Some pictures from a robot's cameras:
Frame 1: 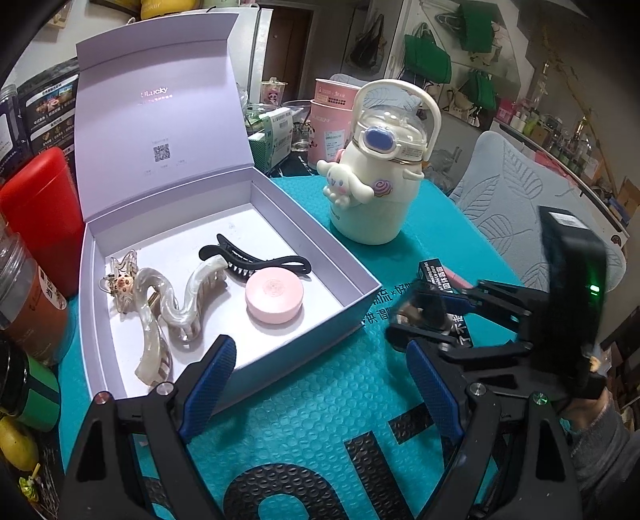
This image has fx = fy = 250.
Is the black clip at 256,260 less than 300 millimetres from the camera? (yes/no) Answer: Yes
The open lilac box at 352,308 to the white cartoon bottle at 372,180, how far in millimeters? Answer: 131 millimetres
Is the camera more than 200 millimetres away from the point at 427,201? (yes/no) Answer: Yes
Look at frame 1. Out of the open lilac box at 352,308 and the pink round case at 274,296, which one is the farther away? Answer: The pink round case
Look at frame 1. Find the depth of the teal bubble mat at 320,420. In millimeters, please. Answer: 157 millimetres
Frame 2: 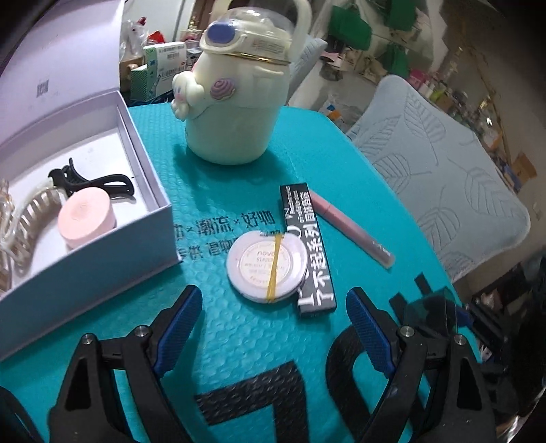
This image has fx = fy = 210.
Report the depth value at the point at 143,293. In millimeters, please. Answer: 114 millimetres
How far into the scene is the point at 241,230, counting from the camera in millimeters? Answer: 169 millimetres
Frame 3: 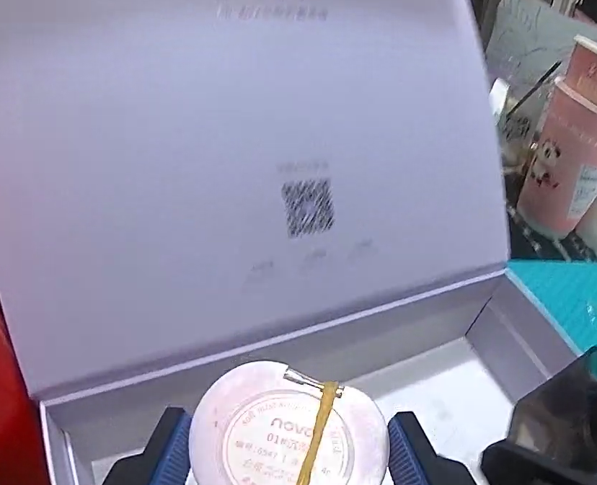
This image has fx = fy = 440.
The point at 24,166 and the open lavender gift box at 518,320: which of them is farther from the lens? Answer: The open lavender gift box at 518,320
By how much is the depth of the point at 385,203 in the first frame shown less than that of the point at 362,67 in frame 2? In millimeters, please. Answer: 1283 millimetres
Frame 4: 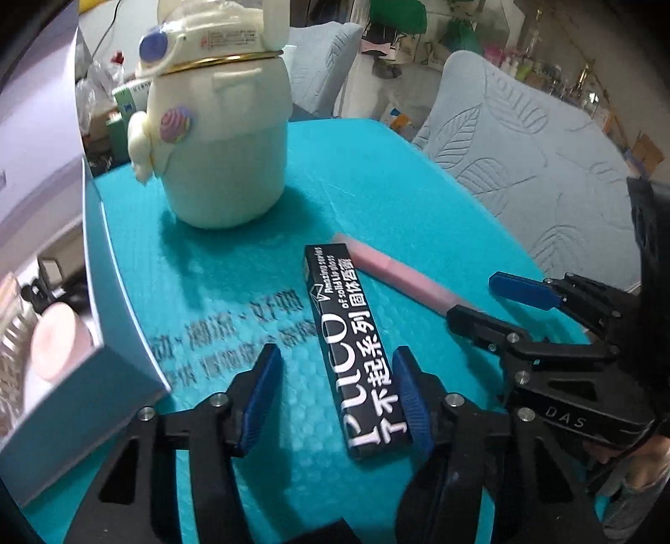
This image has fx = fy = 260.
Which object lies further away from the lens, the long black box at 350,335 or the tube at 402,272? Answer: The tube
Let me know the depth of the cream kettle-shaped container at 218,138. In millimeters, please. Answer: 108 millimetres
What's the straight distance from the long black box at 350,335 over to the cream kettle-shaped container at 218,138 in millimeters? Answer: 120 millimetres
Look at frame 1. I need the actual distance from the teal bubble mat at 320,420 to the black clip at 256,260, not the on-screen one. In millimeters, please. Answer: 152 millimetres
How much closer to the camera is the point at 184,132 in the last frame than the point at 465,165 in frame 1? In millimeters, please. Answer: 1633 millimetres
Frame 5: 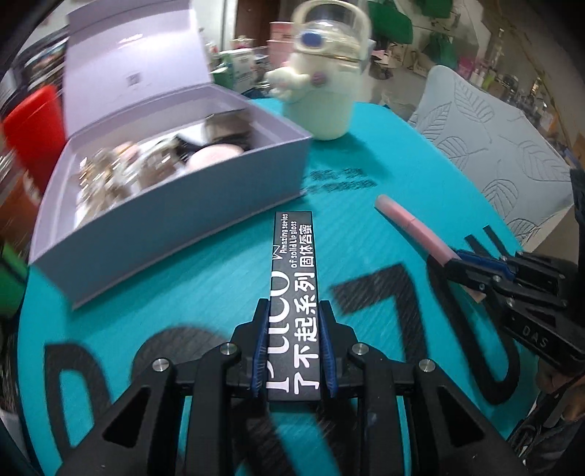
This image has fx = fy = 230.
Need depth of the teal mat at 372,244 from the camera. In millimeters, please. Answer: 173 millimetres
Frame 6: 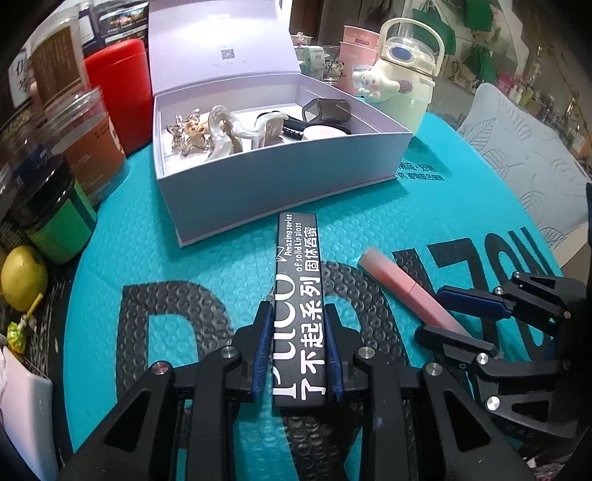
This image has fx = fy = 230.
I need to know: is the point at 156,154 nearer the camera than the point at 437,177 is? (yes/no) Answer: Yes
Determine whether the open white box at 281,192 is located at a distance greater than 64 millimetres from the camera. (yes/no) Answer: Yes
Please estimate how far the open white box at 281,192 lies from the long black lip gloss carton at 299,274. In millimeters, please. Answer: 68 millimetres
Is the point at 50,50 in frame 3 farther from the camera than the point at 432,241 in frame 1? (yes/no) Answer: No
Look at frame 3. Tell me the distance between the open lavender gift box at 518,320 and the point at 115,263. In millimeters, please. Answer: 189 millimetres
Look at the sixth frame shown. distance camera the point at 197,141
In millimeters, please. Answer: 202 millimetres
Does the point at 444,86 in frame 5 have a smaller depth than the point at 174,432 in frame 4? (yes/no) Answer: No
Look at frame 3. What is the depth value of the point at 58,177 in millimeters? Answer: 124 millimetres
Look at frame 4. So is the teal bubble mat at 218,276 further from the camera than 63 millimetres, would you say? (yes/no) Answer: Yes
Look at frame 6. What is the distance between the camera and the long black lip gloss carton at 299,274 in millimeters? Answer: 119 millimetres
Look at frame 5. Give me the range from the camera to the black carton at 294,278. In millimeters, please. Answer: 118 millimetres
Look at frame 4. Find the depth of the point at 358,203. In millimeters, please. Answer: 209 millimetres
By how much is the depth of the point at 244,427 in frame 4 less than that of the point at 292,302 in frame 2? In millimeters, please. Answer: 78 millimetres
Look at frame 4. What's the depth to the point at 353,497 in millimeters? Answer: 87 millimetres
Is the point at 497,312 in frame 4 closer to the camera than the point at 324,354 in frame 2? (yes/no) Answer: No
